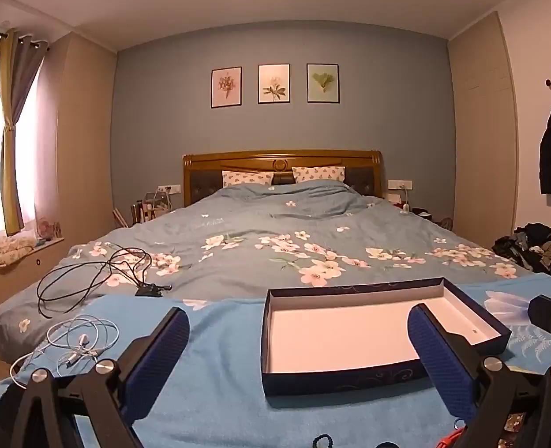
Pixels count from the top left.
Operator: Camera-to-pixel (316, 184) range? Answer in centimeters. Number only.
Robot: 209.5
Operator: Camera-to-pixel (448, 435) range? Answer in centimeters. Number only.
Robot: 14.1
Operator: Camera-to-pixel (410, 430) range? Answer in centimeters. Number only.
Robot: 16.1
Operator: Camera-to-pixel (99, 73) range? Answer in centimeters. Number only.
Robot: 206.1
